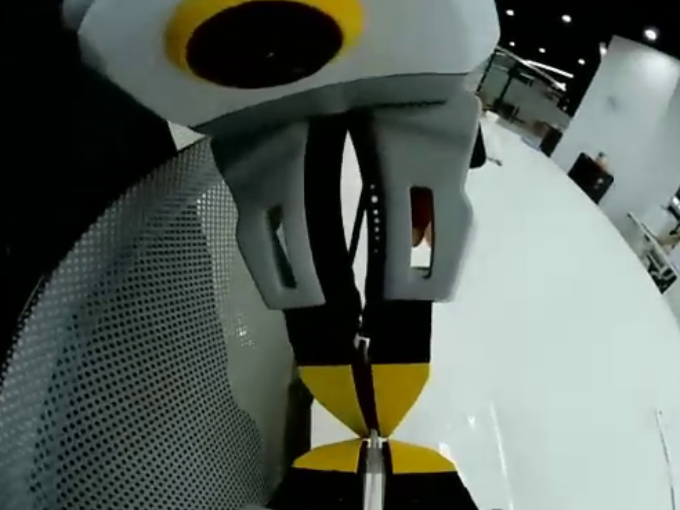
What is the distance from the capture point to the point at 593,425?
0.666 feet

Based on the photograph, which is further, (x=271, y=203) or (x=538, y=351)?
(x=538, y=351)

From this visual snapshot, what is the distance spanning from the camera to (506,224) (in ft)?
1.57

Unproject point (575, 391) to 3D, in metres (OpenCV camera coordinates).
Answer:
(0.284, 0.157, 0.237)

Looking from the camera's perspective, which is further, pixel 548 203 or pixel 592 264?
pixel 548 203

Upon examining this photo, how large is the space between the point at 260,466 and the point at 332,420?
66 millimetres

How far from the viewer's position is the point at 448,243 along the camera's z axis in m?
0.08

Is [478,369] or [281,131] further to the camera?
[478,369]

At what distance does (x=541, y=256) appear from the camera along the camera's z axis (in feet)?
1.42

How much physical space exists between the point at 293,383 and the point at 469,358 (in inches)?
6.67

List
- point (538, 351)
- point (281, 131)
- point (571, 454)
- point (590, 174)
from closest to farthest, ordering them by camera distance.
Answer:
point (281, 131), point (571, 454), point (538, 351), point (590, 174)

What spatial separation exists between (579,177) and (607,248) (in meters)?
1.76

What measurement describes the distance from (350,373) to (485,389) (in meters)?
0.20

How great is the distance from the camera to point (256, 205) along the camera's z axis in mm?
88

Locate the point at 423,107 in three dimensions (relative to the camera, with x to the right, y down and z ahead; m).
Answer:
(0.020, -0.039, 0.067)

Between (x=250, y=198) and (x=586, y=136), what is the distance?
3.05m

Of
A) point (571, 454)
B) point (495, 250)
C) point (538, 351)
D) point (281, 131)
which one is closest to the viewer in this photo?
point (281, 131)

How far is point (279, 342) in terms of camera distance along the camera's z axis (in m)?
0.23

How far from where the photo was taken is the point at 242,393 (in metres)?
0.18

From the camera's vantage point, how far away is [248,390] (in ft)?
0.61

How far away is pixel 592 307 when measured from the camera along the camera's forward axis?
1.202 ft

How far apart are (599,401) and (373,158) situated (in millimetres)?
414

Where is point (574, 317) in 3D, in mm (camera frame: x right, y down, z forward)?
(359, 84, 335)
